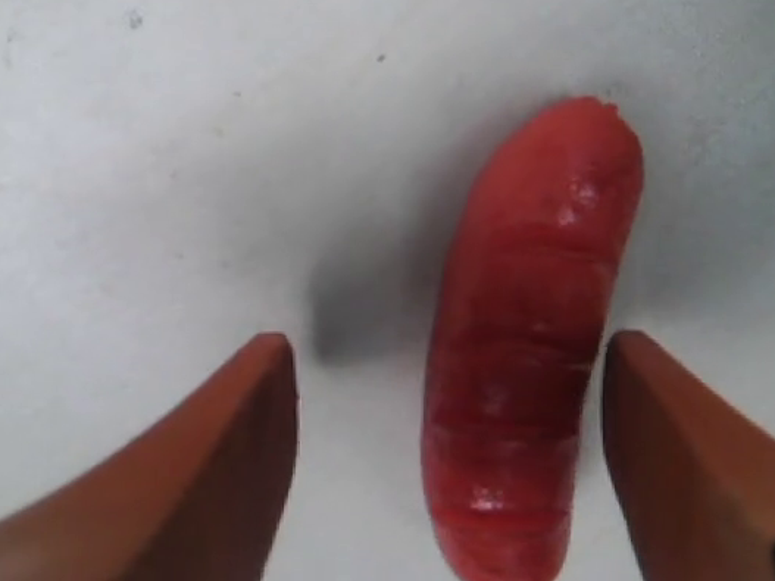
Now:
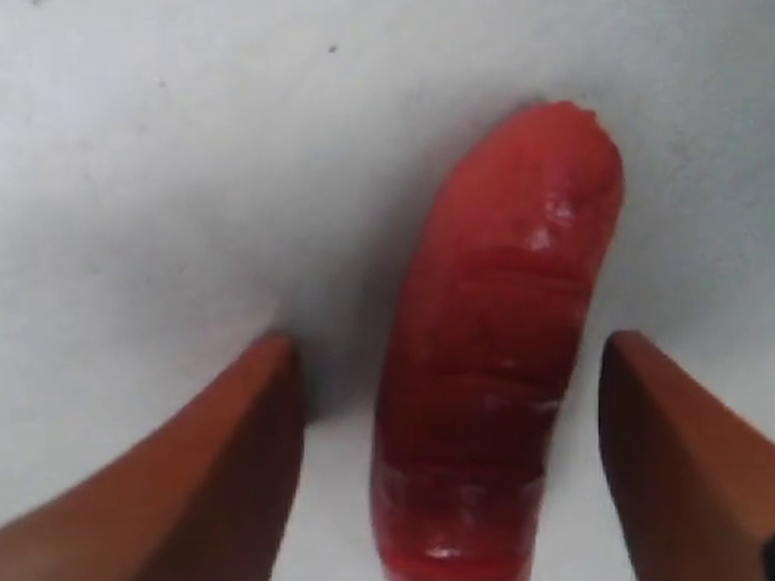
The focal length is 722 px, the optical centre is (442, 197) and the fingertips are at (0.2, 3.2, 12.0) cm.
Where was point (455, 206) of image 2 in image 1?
[492, 188]
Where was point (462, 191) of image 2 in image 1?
[498, 175]
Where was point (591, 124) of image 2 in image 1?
[613, 116]
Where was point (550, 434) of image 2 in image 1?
[582, 397]
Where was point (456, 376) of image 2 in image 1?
[496, 339]
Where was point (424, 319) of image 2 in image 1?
[466, 288]
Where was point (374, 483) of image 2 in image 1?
[424, 442]
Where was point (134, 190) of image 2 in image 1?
[210, 185]
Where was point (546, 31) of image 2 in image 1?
[569, 33]
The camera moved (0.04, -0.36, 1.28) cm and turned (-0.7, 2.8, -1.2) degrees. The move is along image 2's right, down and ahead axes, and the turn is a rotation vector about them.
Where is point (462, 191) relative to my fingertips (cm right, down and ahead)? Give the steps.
Match in image 1: (498, 175)
Lens distortion: small
Without the rotation = (498, 175) rotated by (0.7, -2.8, 1.2) degrees = (463, 167)
Shift in y = 167 - 191 = -24 px
Pixels from centre = 167 - 197 = -30 px
Depth = (focal length * move down - pixels from centre * move ahead) / shift = (722 * (-0.36) - (-30) * 1.28) / (-24) = (-259.92 - (-38.4)) / (-24) = -221.52 / (-24) = 9.2 cm
Right of the camera = (x - centre x) * depth / focal length = (462 - 442) * 9.2 / 722 = 0.3 cm
Down from the camera = (y - centre y) * depth / focal length = (191 - 197) * 9.2 / 722 = -0.1 cm
From the fingertips = (right, down, depth) - fingertips = (0.3, -0.1, 9.2) - (0.2, 3.2, 12.0) = (0.1, -3.3, -2.8) cm
If I closed now, would that point be between the fingertips? no
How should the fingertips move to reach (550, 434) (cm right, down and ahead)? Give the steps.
Match in image 1: (582, 397)
Lens distortion: small
Without the rotation = (582, 397) rotated by (0.7, -2.8, 1.2) degrees = (541, 388)
Shift in y = 388 - 434 = -46 px
Pixels from centre = 388 - 197 = 191 px
Depth = (focal length * move down - pixels from centre * move ahead) / shift = (722 * (-0.36) - 191 * 1.28) / (-46) = (-259.92 - 244.48) / (-46) = -504.4 / (-46) = 11.0 cm
Right of the camera = (x - centre x) * depth / focal length = (550 - 442) * 11.0 / 722 = 1.6 cm
Down from the camera = (y - centre y) * depth / focal length = (434 - 197) * 11.0 / 722 = 3.6 cm
From the fingertips = (right, down, depth) - fingertips = (1.6, 3.6, 11.0) - (0.2, 3.2, 12.0) = (1.4, 0.4, -1.0) cm
If I closed now, would that point be between the fingertips? yes
